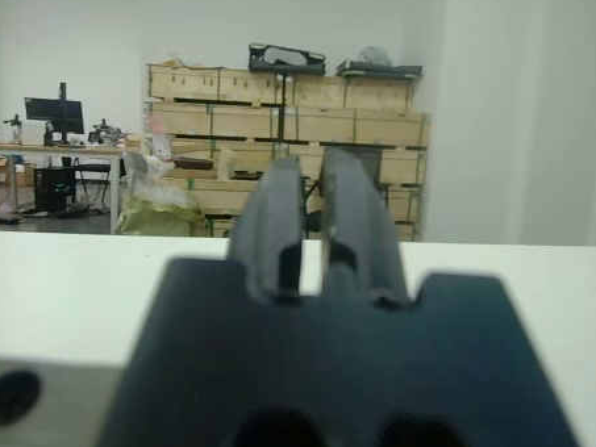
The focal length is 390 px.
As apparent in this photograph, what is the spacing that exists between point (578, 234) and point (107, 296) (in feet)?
10.370

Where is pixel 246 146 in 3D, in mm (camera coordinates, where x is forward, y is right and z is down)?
(2531, -337, -507)

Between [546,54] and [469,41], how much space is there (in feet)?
1.781

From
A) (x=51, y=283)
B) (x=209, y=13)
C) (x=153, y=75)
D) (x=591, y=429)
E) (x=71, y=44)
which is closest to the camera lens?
(x=591, y=429)

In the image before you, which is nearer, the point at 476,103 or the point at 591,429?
the point at 591,429

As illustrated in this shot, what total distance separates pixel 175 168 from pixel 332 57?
1.597 m

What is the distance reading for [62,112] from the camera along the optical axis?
3500mm

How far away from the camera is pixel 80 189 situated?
163.94 inches

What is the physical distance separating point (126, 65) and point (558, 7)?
4.156m

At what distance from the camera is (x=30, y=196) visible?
4.053 m

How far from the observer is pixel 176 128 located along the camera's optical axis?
2471 millimetres

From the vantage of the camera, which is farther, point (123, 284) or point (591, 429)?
point (123, 284)

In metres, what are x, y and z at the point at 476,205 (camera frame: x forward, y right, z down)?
(2.710, 1.272, -0.126)

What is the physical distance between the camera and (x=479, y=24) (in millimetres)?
2479

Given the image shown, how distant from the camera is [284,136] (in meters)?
2.610

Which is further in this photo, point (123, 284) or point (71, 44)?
point (71, 44)

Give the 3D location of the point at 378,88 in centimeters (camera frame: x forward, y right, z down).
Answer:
(273.8, 58.4, -98.2)

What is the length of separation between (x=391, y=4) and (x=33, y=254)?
329.6cm

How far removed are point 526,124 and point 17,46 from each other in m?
5.211

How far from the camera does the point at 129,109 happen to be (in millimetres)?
4399

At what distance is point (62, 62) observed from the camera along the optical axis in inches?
170.35

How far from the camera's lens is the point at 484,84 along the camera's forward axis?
255.4 centimetres

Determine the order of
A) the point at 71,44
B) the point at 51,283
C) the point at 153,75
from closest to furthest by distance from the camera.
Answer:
the point at 51,283 < the point at 153,75 < the point at 71,44
